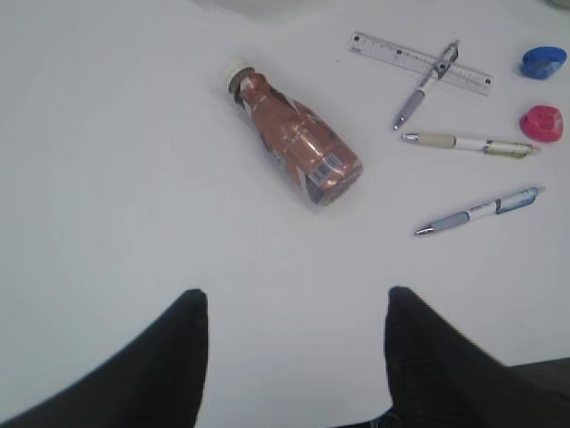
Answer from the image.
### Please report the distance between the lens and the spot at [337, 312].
399 millimeters

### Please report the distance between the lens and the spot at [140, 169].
426 millimeters

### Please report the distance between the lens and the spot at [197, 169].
432 millimeters

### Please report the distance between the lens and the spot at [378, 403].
378 millimeters

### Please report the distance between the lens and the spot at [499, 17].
540 millimeters

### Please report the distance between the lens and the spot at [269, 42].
492 millimeters

